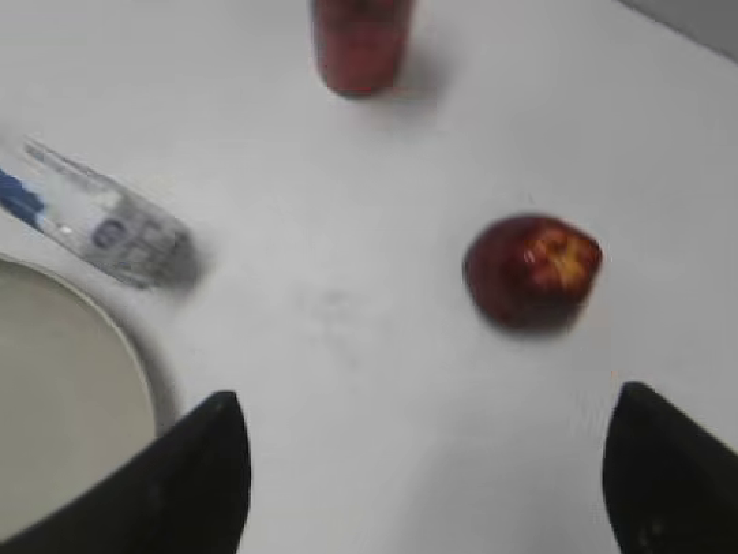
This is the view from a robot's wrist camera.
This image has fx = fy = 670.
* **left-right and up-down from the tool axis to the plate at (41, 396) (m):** 0.214 left and 0.130 down
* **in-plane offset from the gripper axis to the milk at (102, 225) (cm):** 14.5 left and 2.1 down
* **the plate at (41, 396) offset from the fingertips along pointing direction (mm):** 227
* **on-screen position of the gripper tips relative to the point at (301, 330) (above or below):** below
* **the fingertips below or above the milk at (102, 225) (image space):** below
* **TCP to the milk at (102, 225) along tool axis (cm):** 19.6
